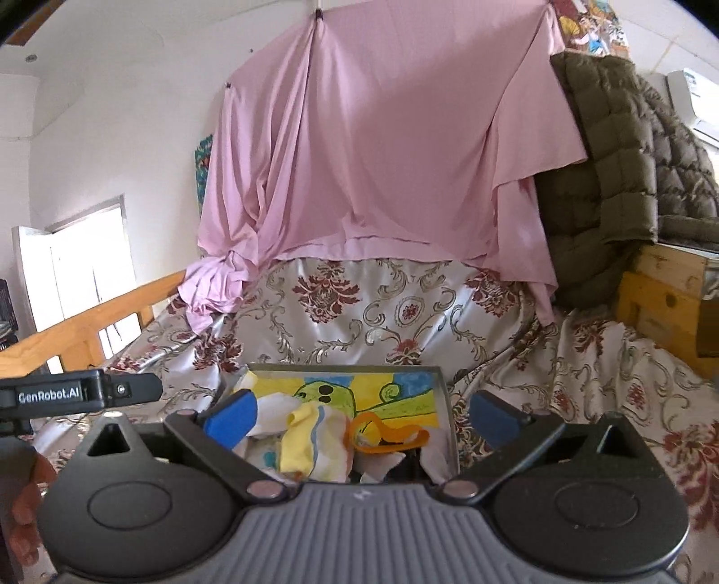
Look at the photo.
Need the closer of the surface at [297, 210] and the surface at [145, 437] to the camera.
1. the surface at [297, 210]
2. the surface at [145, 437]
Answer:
2
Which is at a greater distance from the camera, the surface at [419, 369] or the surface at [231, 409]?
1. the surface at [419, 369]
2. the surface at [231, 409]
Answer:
1
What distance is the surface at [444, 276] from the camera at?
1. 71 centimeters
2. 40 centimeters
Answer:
1
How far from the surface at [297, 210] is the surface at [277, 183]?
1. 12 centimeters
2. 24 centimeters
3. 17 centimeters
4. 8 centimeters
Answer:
1
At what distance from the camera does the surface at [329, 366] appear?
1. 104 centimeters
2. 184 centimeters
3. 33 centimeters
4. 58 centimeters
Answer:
4
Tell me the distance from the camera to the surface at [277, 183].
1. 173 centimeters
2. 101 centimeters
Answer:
2
